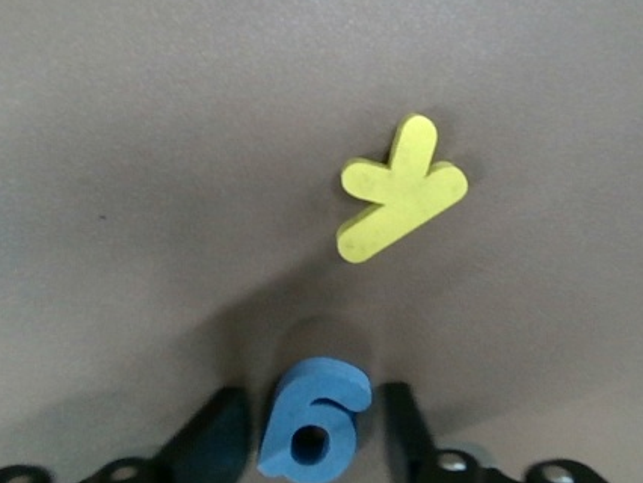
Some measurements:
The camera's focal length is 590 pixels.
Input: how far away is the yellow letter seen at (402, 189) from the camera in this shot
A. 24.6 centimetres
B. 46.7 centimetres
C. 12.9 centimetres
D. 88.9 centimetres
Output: C
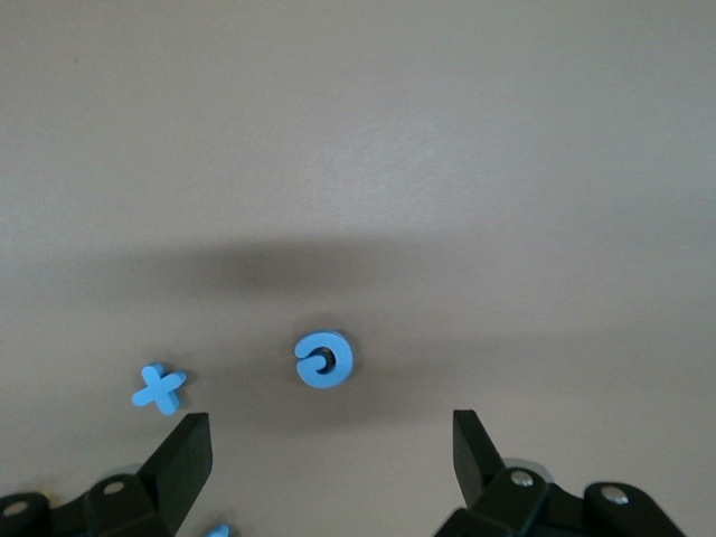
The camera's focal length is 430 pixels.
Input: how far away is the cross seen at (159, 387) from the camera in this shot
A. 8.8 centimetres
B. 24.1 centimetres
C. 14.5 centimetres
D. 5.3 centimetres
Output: B
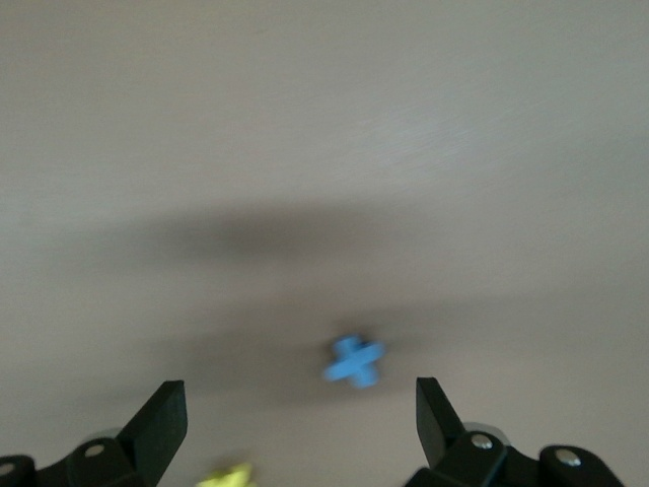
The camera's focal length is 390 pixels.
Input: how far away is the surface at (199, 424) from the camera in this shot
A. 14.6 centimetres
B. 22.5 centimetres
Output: B
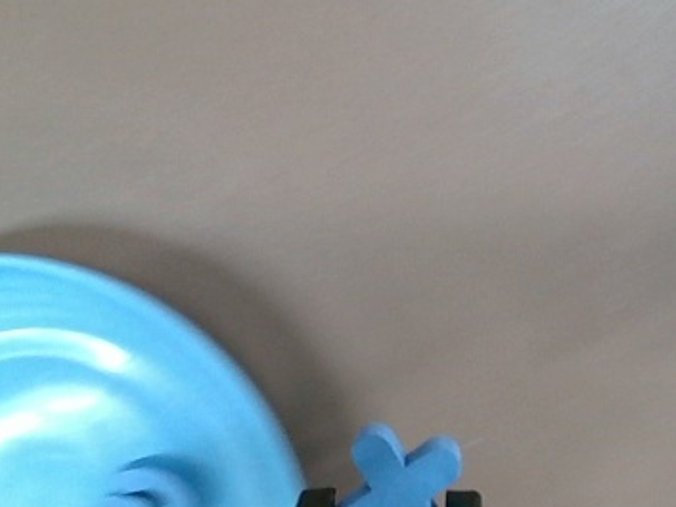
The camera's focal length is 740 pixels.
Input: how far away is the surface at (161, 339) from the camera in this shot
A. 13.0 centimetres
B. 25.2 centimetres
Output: B
